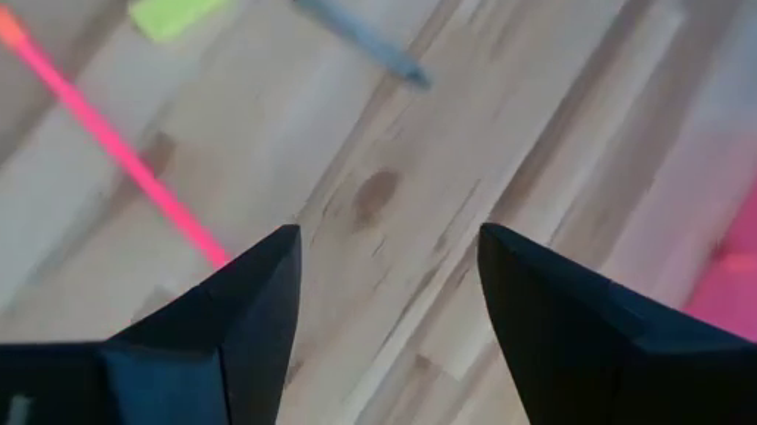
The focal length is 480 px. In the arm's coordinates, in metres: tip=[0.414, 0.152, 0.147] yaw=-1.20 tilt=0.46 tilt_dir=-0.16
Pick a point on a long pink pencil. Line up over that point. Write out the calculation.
Long pink pencil: at (5, 27)
Spot straight below the gripper: (303, 206)
Offset right in the image ~ -0.138 m
Offset up in the image ~ 0.084 m
Image right, in the arm's axes = (cos(yaw), sin(yaw)) = (cos(-1.20), sin(-1.20)) = (0.362, -0.932)
Image up, in the arm's axes = (-sin(yaw), cos(yaw)) = (0.932, 0.362)
Move = offset right * image right + offset up * image up = -0.138 * (0.362, -0.932) + 0.084 * (0.932, 0.362) = (0.028, 0.159) m
New position = tip + move = (0.414, 0.152) + (0.028, 0.159) = (0.442, 0.311) m
Length of the move = sqrt(0.028**2 + 0.159**2) = 0.161 m
Lined up to begin with (within 0.02 m)? 0.161 >= 0.02, so no
